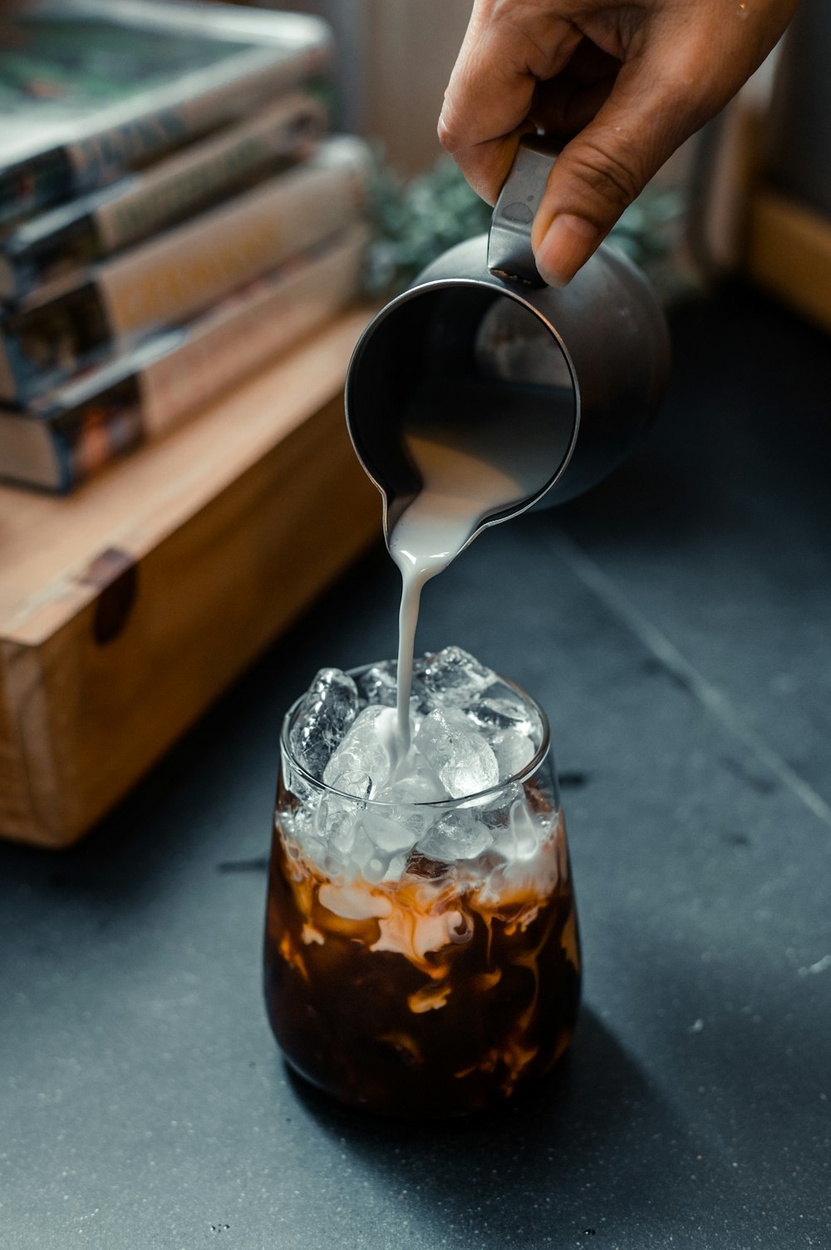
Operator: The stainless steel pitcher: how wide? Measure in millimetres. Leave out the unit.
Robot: 75
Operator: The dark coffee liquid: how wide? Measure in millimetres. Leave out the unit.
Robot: 81
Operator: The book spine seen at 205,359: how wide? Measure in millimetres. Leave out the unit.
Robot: 25
